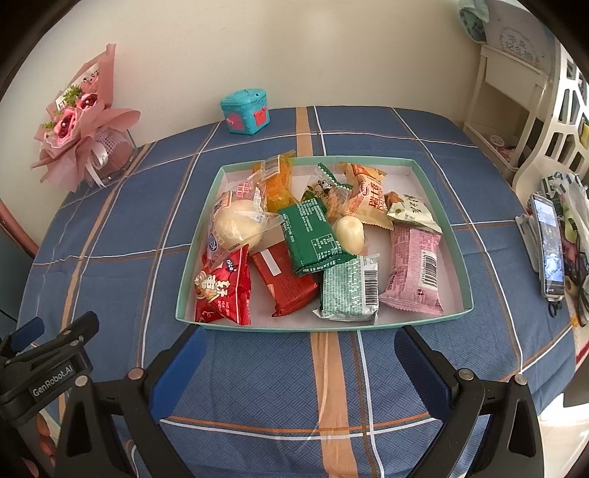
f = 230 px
**what depth is the spot at pixel (x=196, y=174) at
A rough figure will do.**
~36 cm

**Less than 10 cm between the lens and the spot at pixel (x=414, y=290)?**
No

**the depth at the spot at pixel (x=116, y=208)? A rough figure will do.**
~35 cm

**the spot at pixel (x=451, y=242) or the spot at pixel (x=459, y=180) nearer to camera**
The spot at pixel (x=451, y=242)

**The spot at pixel (x=205, y=188) further away than the spot at pixel (x=405, y=273)?**
Yes

